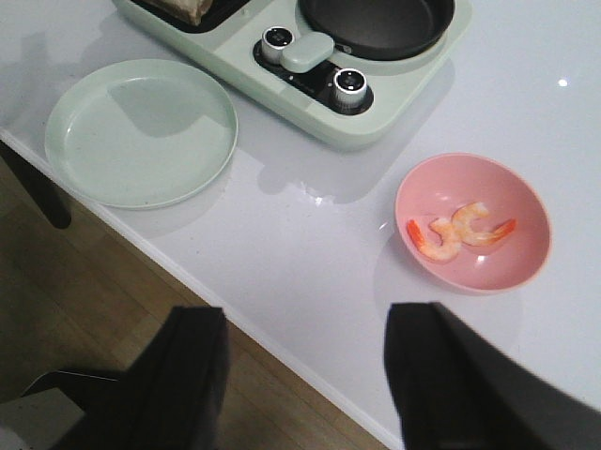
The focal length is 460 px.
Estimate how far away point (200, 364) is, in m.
0.086
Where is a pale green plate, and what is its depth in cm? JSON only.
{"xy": [141, 135], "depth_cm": 47.2}
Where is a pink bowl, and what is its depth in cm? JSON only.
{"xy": [447, 182], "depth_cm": 43.7}
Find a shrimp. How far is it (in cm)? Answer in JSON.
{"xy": [472, 211], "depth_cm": 43.9}
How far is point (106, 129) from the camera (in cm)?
47.3
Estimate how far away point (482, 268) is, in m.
0.422
